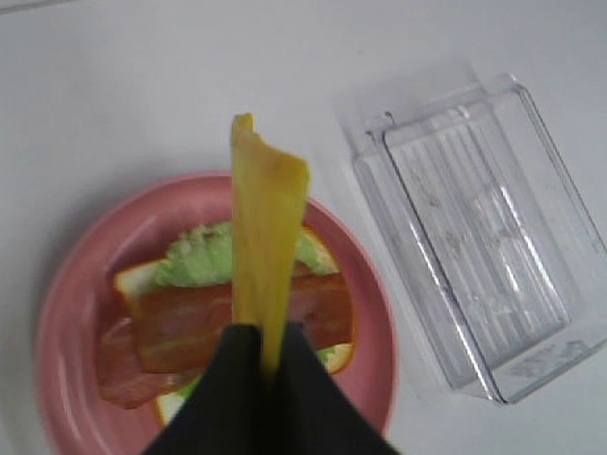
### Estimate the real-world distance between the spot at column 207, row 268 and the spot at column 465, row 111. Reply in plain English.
The spot at column 207, row 268 and the spot at column 465, row 111 sit about 25.7 cm from each other.

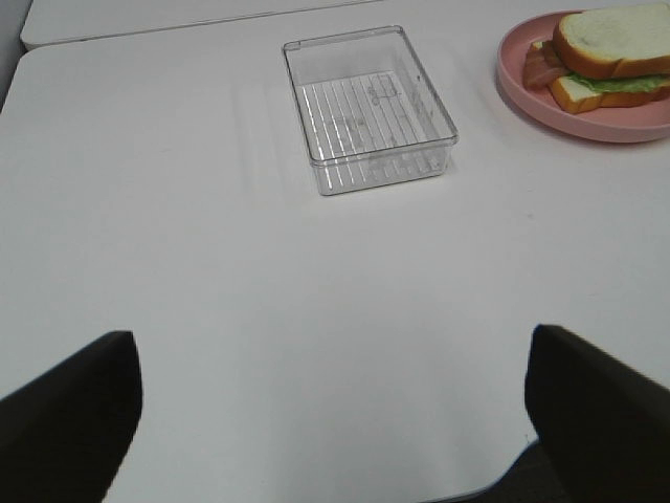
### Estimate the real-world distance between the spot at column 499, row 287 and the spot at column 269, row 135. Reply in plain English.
The spot at column 499, row 287 and the spot at column 269, row 135 sit about 27.6 cm from each other.

